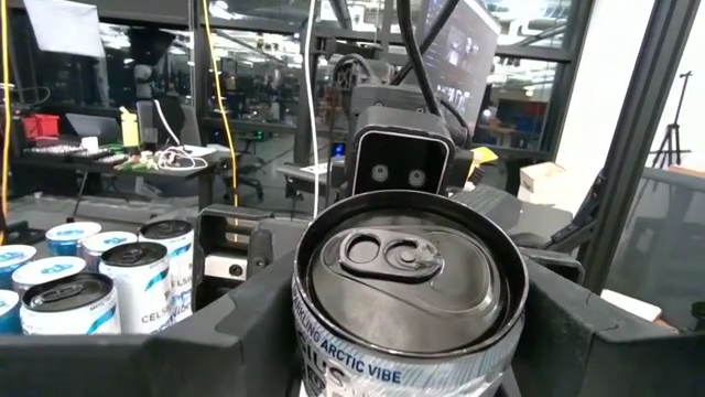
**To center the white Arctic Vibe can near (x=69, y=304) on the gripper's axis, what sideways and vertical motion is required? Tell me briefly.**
Move 21.4 cm to the left and 9.9 cm down.

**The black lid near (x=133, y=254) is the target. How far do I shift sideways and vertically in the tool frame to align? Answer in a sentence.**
It's 21.7 cm to the left and 10.2 cm down in the gripper's frame.

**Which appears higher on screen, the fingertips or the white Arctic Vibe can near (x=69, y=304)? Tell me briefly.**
The fingertips are higher in the 2D image.

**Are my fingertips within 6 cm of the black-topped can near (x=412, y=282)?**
yes

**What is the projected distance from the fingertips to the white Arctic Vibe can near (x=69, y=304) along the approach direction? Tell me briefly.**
Estimated 11.4 cm.

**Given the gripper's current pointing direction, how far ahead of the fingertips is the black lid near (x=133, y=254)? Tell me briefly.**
19.5 cm from the fingertips.

